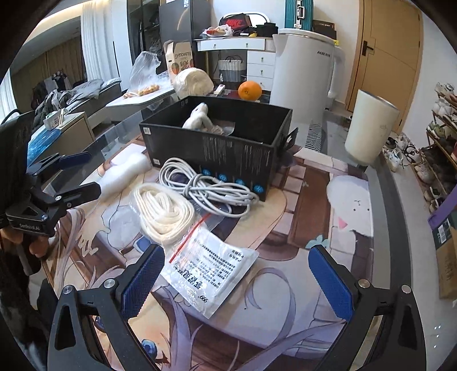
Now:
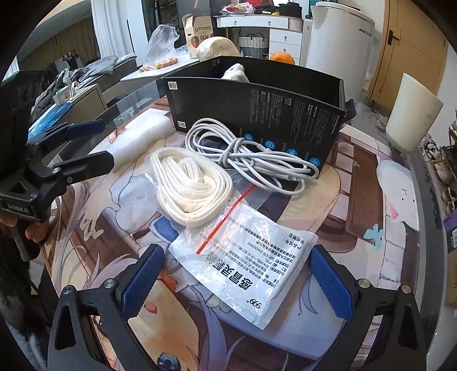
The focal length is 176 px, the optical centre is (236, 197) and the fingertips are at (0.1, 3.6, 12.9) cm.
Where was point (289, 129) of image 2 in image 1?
[234, 165]
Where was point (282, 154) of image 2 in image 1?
[232, 185]
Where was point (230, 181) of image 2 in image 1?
[192, 209]
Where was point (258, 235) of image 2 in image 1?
[210, 250]
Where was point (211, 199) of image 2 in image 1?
[179, 223]
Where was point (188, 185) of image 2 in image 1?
[162, 214]
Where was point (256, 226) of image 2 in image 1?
[209, 243]
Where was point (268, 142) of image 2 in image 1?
[221, 175]
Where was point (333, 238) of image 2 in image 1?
[275, 249]
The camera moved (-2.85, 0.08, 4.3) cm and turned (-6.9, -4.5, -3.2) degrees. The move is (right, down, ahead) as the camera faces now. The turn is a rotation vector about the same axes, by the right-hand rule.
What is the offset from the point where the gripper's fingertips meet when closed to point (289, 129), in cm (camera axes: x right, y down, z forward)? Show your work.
Match in image 1: (234, 165)
Lens distortion: too large to triangulate
Depth ≈ 13.0 cm
Right of the camera ≈ 4.2 cm
Down from the camera ≈ -5.5 cm
From the fingertips = (right, down, depth) - fingertips = (4.2, -5.5, 13.0) - (0.1, 3.6, 12.9) = (4.1, -9.1, 0.1) cm
Between the fingers? no
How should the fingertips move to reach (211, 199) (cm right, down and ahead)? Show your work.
Match in image 1: (179, 223)
Lens distortion: too large to triangulate
Depth ≈ 11.9 cm
Right of the camera = (x - centre x) × depth / focal length = (211 - 236) × 11.9 / 176 = -1.7 cm
Down from the camera = (y - centre y) × depth / focal length = (199 - 197) × 11.9 / 176 = 0.1 cm
From the fingertips = (right, down, depth) - fingertips = (-1.7, 0.1, 11.9) - (0.1, 3.6, 12.9) = (-1.8, -3.5, -1.0) cm
Between the fingers? no
